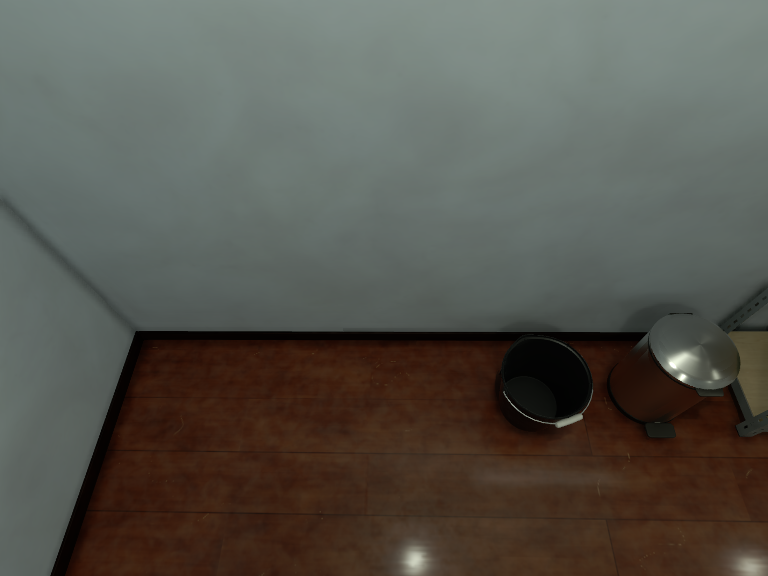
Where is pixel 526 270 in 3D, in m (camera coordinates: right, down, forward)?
(0.440, -0.054, 1.430)

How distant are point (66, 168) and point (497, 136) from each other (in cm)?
101.7

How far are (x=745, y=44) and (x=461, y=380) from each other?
1243 millimetres

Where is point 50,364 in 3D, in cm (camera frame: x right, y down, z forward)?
(-99.3, 22.8, 137.8)

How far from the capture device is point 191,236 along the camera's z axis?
1320mm

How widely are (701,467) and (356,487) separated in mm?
1147

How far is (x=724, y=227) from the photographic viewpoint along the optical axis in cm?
124.6

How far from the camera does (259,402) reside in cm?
170.5

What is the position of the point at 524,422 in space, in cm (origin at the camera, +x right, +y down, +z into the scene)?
(46.2, 44.3, 152.4)

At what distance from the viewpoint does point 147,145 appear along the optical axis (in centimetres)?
104.9

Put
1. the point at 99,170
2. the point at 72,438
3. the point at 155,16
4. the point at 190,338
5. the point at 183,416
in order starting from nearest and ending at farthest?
1. the point at 155,16
2. the point at 99,170
3. the point at 72,438
4. the point at 183,416
5. the point at 190,338

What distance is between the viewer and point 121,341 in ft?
5.671

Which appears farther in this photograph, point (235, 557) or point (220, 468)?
point (220, 468)

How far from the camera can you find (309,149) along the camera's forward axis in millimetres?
1050

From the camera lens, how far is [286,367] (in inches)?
70.00

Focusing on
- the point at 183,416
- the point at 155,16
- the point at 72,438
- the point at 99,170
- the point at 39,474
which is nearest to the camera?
the point at 155,16

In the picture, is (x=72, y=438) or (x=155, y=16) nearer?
(x=155, y=16)

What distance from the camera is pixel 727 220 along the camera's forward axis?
122.2 cm

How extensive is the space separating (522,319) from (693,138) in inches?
32.62

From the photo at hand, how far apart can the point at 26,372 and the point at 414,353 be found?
122.3cm

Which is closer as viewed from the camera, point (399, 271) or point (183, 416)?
point (399, 271)

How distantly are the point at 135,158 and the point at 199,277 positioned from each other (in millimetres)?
494

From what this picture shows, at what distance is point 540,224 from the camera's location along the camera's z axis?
1250mm
